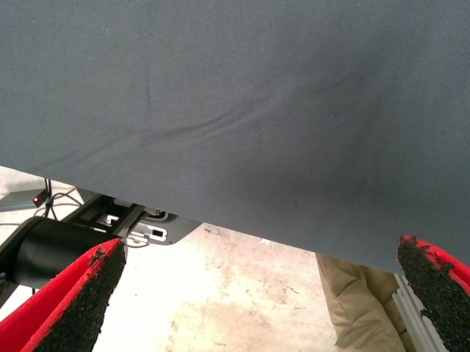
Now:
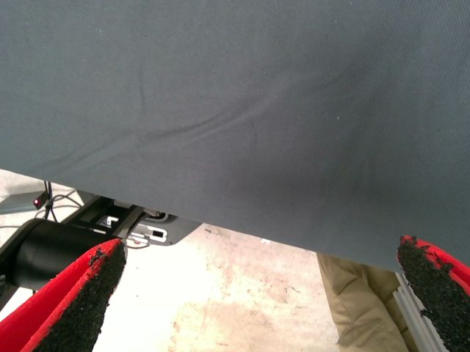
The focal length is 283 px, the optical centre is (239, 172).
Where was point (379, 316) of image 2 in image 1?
[377, 318]
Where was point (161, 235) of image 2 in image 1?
[160, 234]
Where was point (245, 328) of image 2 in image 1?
[243, 329]
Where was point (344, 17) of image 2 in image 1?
[352, 19]
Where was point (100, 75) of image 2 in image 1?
[106, 73]
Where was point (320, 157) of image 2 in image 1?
[325, 158]
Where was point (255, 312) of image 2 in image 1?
[254, 312]
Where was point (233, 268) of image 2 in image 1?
[232, 268]
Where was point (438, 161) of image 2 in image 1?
[443, 164]
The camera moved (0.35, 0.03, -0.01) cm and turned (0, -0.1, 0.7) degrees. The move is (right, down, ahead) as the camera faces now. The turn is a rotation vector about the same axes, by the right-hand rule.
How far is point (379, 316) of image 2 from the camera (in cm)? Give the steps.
In image 1: (377, 318)
Lens distortion: small
With the camera's turn undone = (377, 318) rotated by (0, 0.1, -0.7) degrees = (379, 316)
Shift in x = 379 - 379 = 0 px, too small to triangulate
Depth ≈ 86.9 cm
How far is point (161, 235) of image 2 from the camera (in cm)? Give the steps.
In image 1: (160, 234)
Lens distortion: small
With the camera's turn undone = (160, 234) rotated by (0, 0.1, -0.7) degrees = (161, 235)
Shift in x = 161 - 161 = 0 px, too small to triangulate
Depth ≈ 99.7 cm
